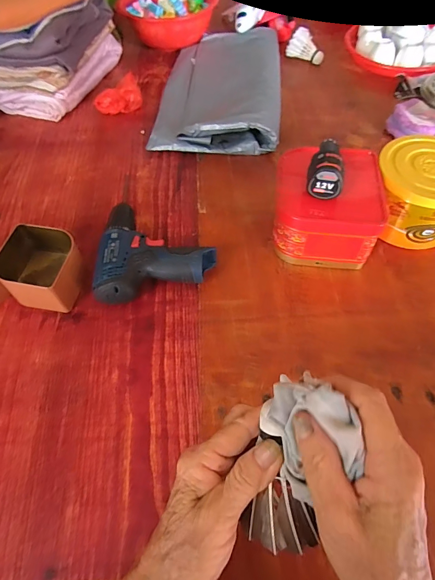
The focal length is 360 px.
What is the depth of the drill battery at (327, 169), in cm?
46.4
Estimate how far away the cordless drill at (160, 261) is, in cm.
52.4
